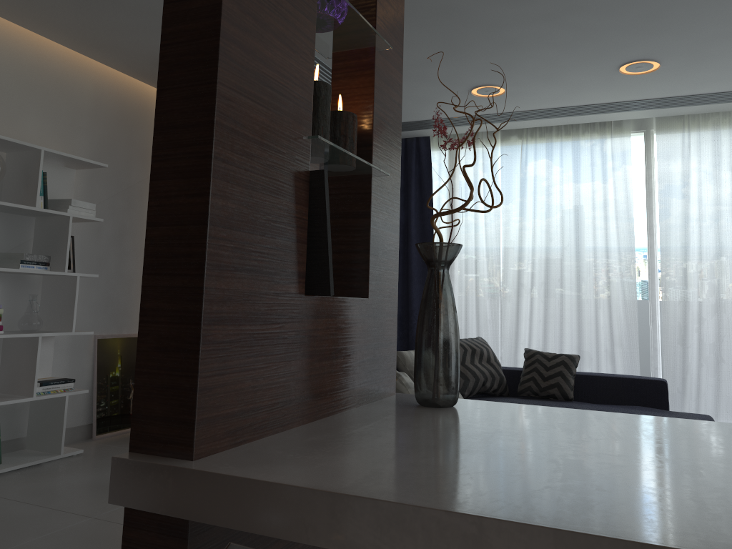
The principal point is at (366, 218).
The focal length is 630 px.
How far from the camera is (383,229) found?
4.69 ft

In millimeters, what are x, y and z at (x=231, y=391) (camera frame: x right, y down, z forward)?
(-190, 244, 890)

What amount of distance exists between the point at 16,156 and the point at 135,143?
1.10 meters

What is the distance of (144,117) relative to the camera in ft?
16.0

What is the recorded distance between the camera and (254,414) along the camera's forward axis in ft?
3.09

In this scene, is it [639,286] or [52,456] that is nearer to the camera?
[52,456]

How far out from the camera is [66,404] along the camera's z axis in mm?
3782

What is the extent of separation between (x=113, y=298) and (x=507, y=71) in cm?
320

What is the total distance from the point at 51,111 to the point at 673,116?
4697 mm

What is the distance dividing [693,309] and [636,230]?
77 cm

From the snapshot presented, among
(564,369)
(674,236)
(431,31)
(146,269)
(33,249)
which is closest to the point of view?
(146,269)

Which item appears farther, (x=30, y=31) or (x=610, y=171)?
(x=610, y=171)

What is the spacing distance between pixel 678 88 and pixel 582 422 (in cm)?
401

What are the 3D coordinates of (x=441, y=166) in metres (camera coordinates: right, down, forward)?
(0.71, -0.48, 5.97)

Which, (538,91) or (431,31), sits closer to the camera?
(431,31)

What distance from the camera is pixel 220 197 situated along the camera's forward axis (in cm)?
88

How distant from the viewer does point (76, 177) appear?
14.0 feet

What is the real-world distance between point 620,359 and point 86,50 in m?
4.61

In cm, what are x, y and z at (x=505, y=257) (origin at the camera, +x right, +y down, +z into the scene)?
(124, 35, 561)

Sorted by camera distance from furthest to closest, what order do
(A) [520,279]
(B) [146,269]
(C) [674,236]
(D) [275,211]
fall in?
(A) [520,279] → (C) [674,236] → (D) [275,211] → (B) [146,269]

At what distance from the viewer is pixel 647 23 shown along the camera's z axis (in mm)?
3502

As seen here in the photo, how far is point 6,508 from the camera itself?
2861mm

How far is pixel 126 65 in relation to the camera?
4.36m
